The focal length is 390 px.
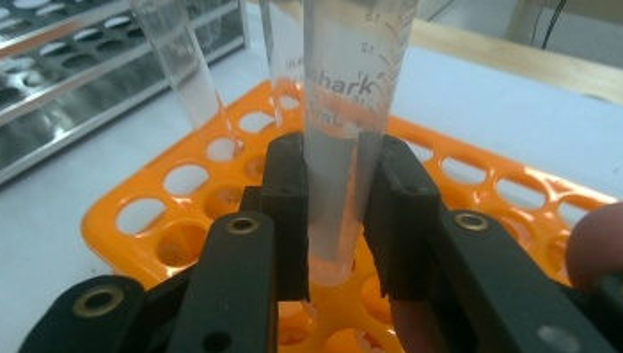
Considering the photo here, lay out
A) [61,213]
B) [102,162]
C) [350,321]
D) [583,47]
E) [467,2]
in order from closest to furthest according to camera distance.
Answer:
[350,321], [61,213], [102,162], [583,47], [467,2]

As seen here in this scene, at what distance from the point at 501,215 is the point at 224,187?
104mm

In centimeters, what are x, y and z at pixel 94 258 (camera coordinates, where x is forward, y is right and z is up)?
(18.4, -10.4, -3.9)

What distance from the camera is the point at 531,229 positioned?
13.7 centimetres

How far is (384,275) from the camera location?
8.2cm

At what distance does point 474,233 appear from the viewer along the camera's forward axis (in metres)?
0.070

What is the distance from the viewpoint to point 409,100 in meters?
0.275

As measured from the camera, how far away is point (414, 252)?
0.078m

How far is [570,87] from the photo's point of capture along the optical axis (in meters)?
0.323

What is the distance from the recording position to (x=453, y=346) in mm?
65

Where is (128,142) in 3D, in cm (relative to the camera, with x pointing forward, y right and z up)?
(24.3, -11.6, 2.2)

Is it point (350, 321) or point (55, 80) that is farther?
point (55, 80)

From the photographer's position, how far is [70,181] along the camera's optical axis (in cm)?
21.9

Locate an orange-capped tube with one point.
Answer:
(348, 135)

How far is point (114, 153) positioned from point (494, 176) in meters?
0.211

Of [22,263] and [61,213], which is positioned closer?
[22,263]

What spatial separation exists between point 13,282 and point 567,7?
1523 millimetres

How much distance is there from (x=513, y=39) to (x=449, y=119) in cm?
138.0
